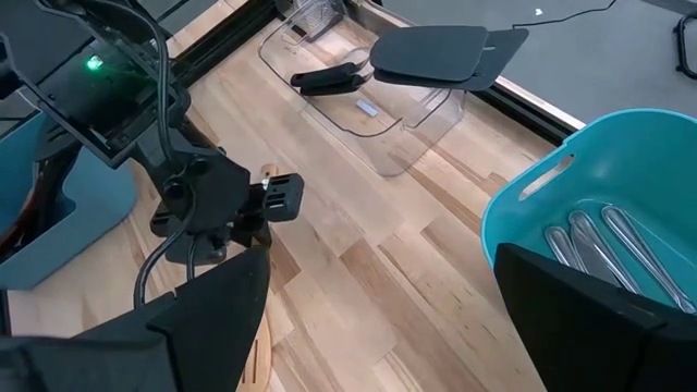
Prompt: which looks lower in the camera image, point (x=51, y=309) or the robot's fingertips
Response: point (x=51, y=309)

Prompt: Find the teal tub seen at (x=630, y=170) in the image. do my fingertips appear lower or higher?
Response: lower

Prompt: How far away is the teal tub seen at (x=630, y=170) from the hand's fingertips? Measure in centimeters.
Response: approx. 32.6cm

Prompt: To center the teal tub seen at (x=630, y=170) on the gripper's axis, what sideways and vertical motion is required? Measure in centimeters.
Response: 24.2cm right; 3.6cm down

